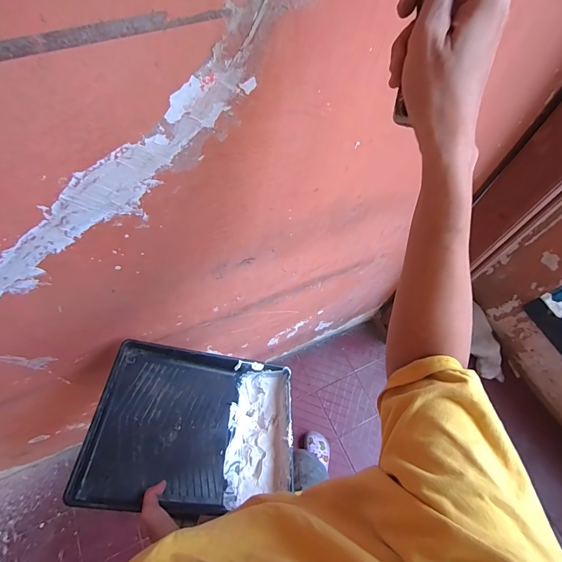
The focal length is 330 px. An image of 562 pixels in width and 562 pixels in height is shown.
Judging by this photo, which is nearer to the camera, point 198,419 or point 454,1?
point 454,1

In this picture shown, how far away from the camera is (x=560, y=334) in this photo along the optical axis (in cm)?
123.3

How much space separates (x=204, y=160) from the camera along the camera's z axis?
38.3cm

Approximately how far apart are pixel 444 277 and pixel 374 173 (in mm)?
318

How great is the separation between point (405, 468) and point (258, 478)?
17.73 inches

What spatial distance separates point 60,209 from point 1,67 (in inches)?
5.72

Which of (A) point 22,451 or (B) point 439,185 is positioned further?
(A) point 22,451

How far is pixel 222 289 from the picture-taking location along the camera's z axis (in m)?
0.67

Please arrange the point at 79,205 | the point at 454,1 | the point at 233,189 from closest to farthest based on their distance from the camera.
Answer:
1. the point at 454,1
2. the point at 79,205
3. the point at 233,189

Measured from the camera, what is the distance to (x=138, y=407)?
0.60 metres

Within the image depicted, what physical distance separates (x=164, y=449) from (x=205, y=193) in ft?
1.47

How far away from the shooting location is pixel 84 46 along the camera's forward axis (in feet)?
0.82

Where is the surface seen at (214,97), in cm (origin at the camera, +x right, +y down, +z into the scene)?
(-6.6, -18.2, 32.7)

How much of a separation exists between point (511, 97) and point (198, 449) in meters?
0.80

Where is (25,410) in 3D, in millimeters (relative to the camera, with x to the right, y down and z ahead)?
(-603, 306, 774)

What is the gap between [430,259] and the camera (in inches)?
10.91

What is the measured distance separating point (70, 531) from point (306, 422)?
3.061ft

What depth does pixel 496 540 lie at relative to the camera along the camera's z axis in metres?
0.19

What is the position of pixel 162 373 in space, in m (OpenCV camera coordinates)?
(-0.238, 0.185, 0.658)

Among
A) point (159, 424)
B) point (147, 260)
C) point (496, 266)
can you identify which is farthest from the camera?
point (496, 266)

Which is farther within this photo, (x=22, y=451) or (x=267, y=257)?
(x=22, y=451)

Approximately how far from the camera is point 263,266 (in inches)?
25.87

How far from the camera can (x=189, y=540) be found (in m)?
0.30
